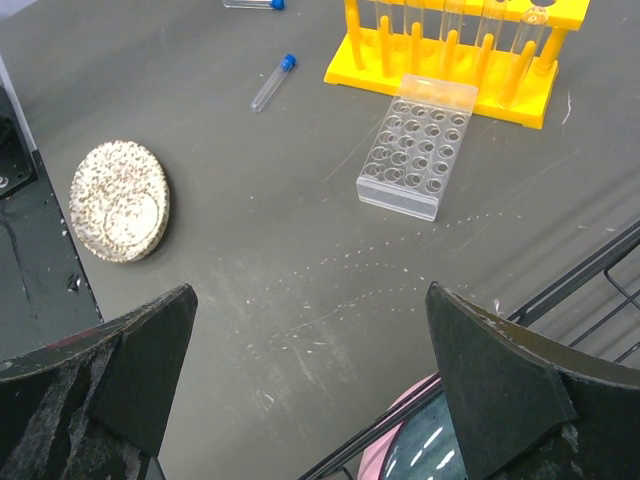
If only the right half of the picture were kept, would the round speckled plate seen at x=118, y=202 be cropped out?
yes

Suppose the round speckled plate seen at x=118, y=202 and a cup placed at the exact middle of the image trade positions. Which way does the round speckled plate seen at x=118, y=202 travel, right or left?
right

